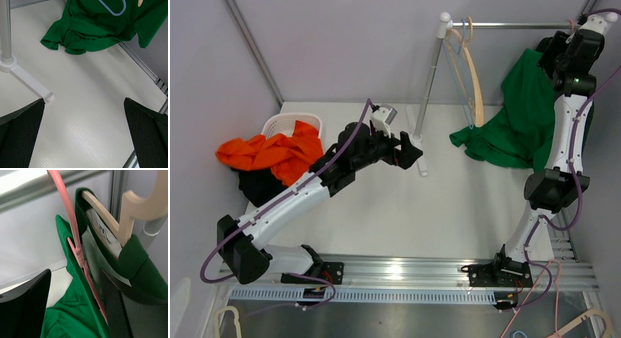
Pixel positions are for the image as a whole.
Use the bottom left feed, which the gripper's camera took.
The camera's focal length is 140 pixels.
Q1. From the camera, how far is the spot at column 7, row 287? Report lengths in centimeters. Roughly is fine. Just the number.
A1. 58

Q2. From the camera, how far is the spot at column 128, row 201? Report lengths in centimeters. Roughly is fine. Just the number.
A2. 12

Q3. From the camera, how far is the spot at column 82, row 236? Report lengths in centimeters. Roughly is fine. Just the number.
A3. 37

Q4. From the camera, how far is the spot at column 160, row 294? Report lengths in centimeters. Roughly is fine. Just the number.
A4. 13

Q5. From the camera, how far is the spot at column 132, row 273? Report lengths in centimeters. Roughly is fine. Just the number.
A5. 16

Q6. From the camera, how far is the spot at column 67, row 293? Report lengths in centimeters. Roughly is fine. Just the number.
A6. 53

